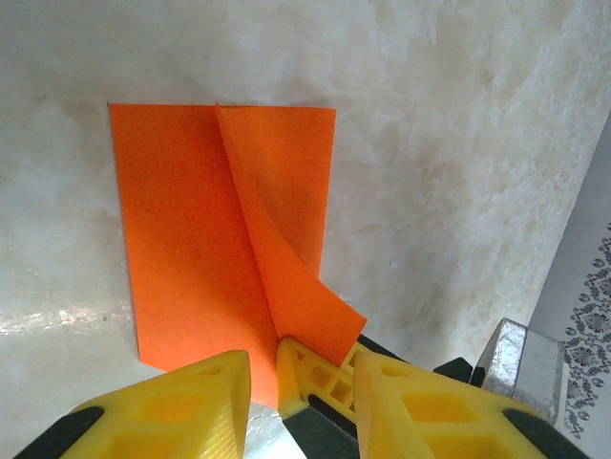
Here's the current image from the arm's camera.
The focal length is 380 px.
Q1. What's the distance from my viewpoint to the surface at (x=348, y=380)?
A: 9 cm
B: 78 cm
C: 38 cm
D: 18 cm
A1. D

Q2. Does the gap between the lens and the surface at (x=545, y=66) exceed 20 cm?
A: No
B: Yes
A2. B

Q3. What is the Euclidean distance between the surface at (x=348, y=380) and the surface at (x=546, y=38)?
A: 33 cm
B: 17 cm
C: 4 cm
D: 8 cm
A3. A

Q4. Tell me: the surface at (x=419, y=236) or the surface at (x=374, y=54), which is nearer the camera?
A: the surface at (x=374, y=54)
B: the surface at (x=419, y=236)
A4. A

